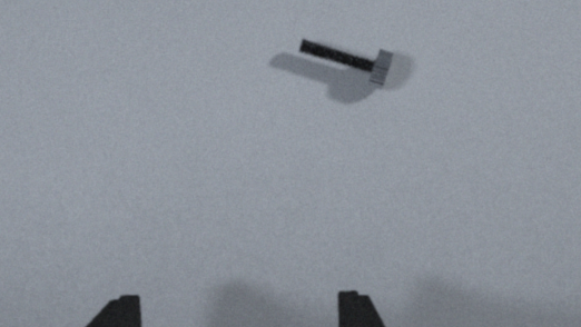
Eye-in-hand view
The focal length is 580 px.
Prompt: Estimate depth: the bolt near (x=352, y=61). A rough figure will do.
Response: 21 centimeters

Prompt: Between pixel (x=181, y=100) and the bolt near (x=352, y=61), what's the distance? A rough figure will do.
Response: 7 centimeters

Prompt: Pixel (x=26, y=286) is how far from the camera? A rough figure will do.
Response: 20 centimeters

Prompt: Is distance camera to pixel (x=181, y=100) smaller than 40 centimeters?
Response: yes

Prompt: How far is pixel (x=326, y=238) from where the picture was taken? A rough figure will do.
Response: 21 centimeters

